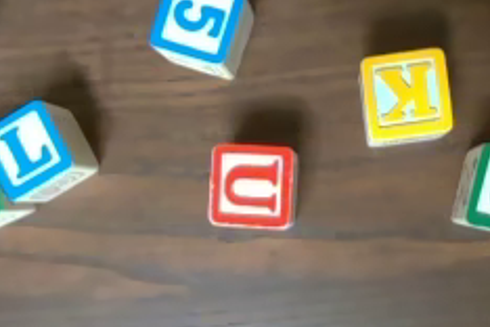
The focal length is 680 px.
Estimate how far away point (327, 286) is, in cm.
28.0
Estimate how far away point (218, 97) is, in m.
0.28
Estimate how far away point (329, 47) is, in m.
0.28
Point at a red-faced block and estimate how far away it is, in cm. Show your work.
Position in the image: (252, 202)
Opposite edges: (210, 187), (296, 187)
Size in the image = 296 - 210 = 86 px
True size ~ 3.2 cm
Depth = focal length * true size / size in the image = 680 * 3.2 / 86 = 25.3 cm
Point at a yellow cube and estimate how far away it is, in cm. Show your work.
Position in the image: (405, 76)
Opposite edges: (400, 52), (412, 142)
Size in the image = sqrt((412 - 400)**2 + (142 - 52)**2) = 91 px
True size ~ 3.2 cm
Depth = focal length * true size / size in the image = 680 * 3.2 / 91 = 23.9 cm
